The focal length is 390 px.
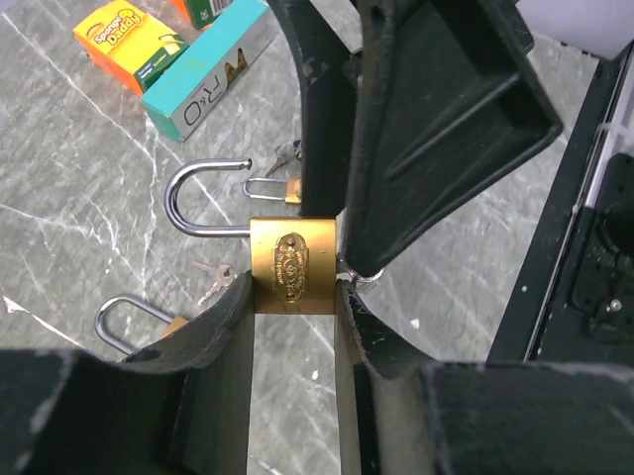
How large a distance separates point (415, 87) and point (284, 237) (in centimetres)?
6.6

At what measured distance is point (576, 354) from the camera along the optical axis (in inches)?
14.19

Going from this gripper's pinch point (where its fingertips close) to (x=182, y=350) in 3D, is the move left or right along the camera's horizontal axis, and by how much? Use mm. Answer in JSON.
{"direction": "left", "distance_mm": 21}

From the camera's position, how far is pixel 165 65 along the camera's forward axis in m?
0.41

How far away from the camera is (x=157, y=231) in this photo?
39.7 cm

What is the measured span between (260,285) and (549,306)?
0.35 m

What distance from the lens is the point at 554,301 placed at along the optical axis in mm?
380

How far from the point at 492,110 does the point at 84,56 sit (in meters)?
0.52

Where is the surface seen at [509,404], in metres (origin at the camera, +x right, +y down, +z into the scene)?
(0.016, 0.014, 0.033)

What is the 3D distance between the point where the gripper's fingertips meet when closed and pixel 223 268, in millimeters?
249

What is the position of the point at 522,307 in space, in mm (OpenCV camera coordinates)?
(205, 67, 381)

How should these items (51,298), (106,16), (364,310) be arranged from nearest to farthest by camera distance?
(364,310)
(51,298)
(106,16)

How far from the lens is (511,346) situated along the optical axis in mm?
367

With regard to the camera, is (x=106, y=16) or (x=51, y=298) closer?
(x=51, y=298)

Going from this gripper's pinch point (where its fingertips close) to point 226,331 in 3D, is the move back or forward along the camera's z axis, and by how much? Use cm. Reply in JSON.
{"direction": "back", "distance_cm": 5.9}

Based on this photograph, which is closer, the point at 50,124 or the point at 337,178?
the point at 337,178

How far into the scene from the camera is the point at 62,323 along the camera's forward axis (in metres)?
0.36

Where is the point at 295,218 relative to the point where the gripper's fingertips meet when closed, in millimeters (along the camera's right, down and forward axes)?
(-1, -26, -8)

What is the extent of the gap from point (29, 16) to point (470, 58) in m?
0.61

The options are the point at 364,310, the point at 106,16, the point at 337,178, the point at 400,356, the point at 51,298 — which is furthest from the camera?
the point at 106,16

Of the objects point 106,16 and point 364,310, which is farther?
point 106,16

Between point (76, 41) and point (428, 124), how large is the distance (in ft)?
1.76

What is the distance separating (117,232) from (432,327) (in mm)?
329

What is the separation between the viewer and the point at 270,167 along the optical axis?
16.79 inches

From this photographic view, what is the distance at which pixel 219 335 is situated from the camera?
0.09 metres

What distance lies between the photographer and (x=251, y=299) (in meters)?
0.13

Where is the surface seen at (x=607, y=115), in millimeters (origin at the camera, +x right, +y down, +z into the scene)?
(355, -152, 466)
